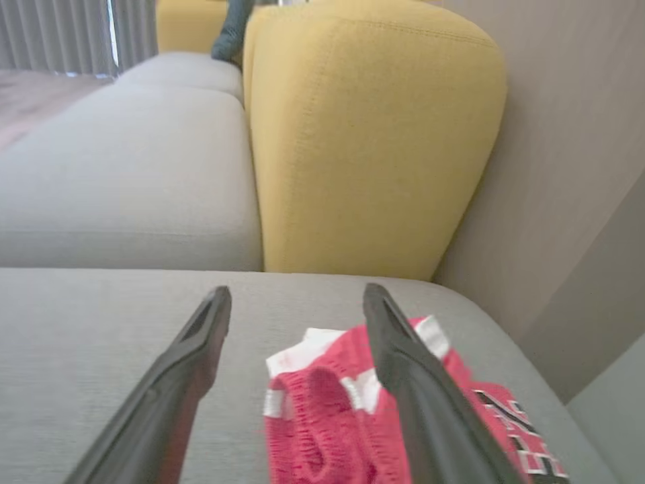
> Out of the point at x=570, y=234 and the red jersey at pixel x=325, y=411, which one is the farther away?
the point at x=570, y=234
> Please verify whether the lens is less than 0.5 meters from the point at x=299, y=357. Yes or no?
yes
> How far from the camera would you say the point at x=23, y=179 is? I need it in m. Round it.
0.53 meters
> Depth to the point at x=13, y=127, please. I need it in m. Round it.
1.69 meters
